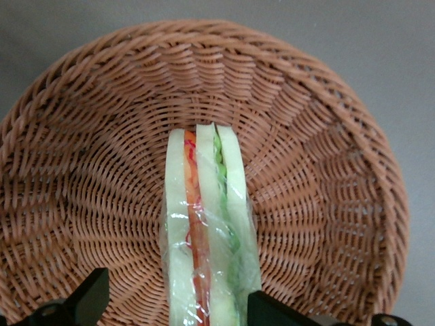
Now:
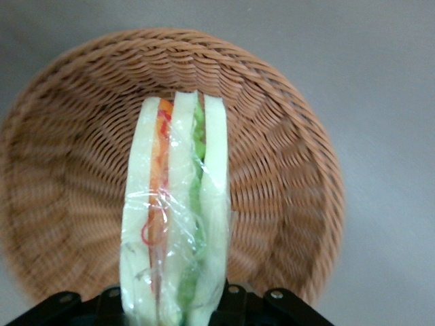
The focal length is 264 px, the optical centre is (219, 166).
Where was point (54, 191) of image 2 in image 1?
[54, 217]
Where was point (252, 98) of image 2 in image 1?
[292, 101]
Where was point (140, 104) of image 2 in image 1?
[155, 113]
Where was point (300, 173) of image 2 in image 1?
[347, 186]
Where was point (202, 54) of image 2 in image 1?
[235, 50]
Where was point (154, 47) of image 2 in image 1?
[177, 43]
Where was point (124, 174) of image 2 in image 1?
[141, 194]
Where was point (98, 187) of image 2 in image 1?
[109, 209]
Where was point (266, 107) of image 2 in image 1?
[310, 111]
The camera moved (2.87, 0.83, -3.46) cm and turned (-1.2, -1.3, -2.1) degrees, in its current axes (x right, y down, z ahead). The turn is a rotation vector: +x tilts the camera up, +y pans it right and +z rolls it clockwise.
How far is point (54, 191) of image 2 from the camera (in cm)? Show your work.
Same point in image 1: (54, 217)
Lens distortion: small
With the camera's turn undone = (54, 217) rotated by (1.2, 1.3, 2.1) degrees = (61, 205)
Parallax in y = 205 - 191 = 14 px
Pixels from centre = 205 - 166 = 39 px
Depth = (focal length * move down - pixels from centre * move ahead) / parallax = (264 * 0.83 - 39 * (-3.46)) / 14 = (219.12 - (-134.94)) / 14 = 354.06 / 14 = 25.3 cm
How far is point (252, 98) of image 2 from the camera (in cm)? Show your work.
Same point in image 1: (292, 101)
Lens distortion: small
With the camera's turn undone = (292, 101) rotated by (1.2, 1.3, 2.1) degrees = (301, 98)
Parallax in x = 301 - 252 = 49 px
Pixels from centre = 301 - 219 = 82 px
Depth = (focal length * move right - pixels from centre * move ahead) / parallax = (264 * 2.87 - 82 * (-3.46)) / 49 = (757.68 - (-283.72)) / 49 = 1041.4 / 49 = 21.3 cm
